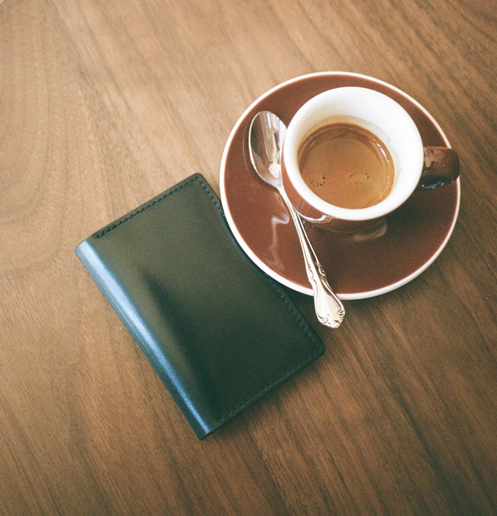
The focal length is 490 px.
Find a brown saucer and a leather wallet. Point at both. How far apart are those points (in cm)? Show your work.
Brown saucer: pixel (333, 249), depth: about 24.2 cm
Leather wallet: pixel (199, 304), depth: about 24.4 cm
Offset across the image: about 7.1 cm
Depth offset = 24.4 - 24.2 = 0.2 cm
Straight-line distance = sqrt(offset across the image^2 + depth offset^2) = sqrt(7.1^2 + 0.2^2) = 7.1 cm
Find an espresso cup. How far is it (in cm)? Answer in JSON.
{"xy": [387, 131], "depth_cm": 22.9}
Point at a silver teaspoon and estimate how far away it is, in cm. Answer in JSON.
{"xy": [273, 176], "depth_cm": 24.6}
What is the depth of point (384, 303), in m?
0.259
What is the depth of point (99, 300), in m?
0.260
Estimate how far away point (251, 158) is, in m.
0.244
